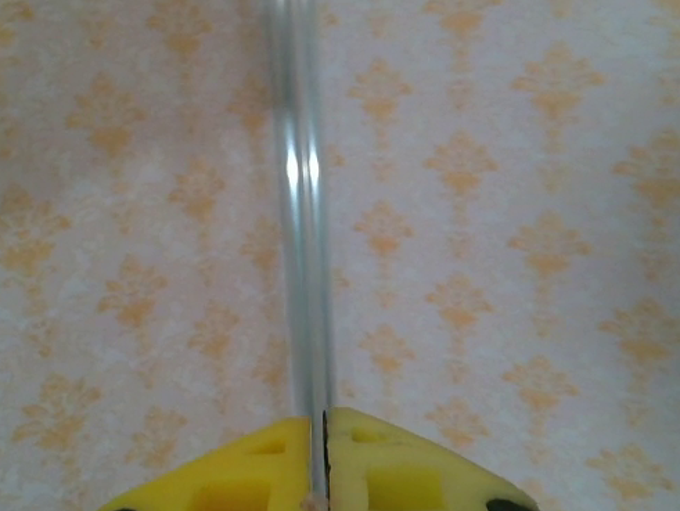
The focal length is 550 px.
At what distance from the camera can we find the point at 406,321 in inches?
20.31

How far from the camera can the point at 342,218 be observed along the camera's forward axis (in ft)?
1.706

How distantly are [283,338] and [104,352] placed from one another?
0.204m

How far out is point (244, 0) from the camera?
0.440 metres

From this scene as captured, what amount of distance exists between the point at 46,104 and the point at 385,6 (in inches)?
10.76

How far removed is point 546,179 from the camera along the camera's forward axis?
0.415 meters

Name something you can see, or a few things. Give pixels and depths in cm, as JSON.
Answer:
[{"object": "metal frame post", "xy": [297, 183], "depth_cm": 50.7}]

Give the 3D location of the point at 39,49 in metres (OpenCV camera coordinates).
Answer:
(-0.175, -0.120, 0.306)

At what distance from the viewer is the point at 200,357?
44.8 centimetres

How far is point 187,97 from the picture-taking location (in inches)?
15.88

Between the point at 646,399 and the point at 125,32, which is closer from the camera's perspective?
the point at 125,32

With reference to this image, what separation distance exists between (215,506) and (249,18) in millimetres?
444

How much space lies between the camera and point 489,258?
45.6cm

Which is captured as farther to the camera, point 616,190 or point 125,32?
point 616,190

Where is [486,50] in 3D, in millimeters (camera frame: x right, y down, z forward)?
(111, -156, 411)

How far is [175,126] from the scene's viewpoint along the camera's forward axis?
0.396 meters

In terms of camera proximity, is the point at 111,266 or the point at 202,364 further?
the point at 202,364

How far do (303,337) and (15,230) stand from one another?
11.87 inches
